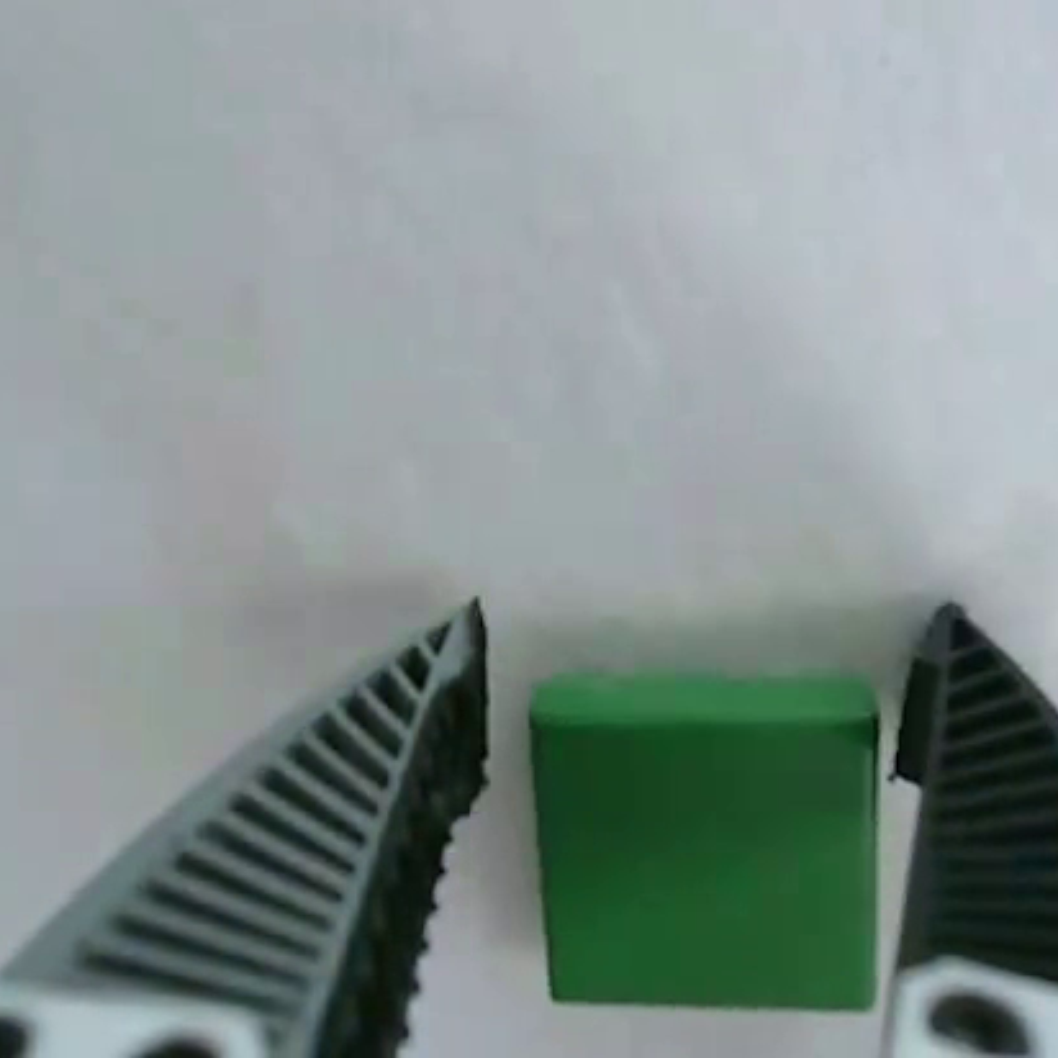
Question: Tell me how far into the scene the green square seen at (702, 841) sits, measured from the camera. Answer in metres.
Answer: Around 0.119 m

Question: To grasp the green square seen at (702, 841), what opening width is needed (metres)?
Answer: Around 0.034 m

